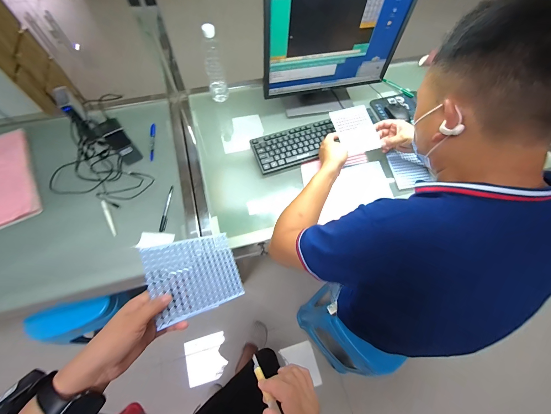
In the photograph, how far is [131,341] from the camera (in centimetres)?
30.6

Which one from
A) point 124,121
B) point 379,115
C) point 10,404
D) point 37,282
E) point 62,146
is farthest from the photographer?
point 379,115

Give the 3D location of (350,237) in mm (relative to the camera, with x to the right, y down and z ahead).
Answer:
(131, 53, 433)

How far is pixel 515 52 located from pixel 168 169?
0.741m

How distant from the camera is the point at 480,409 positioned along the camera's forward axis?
1.325 metres

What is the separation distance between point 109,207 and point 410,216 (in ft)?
2.305

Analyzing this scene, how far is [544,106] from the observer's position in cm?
31.0

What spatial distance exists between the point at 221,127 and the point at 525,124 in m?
0.860

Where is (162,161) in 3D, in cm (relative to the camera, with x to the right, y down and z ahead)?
(-33.5, -13.5, 73.5)

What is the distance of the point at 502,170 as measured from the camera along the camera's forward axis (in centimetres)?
35.4

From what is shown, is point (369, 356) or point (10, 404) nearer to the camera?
point (10, 404)

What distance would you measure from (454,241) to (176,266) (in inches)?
18.40

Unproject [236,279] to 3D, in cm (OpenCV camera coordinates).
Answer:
(-7.1, 13.2, 44.8)

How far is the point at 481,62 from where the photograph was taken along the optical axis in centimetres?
32.1

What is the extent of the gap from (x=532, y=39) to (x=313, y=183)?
430 millimetres

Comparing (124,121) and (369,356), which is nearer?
(124,121)

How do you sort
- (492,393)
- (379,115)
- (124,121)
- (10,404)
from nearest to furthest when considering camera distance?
(10,404) < (124,121) < (379,115) < (492,393)

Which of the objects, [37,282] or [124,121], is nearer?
[37,282]

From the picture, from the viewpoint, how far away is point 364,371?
86.8 cm

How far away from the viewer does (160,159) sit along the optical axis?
739mm

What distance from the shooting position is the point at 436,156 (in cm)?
41.1

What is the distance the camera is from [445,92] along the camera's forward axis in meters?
0.364

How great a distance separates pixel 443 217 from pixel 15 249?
0.951 metres
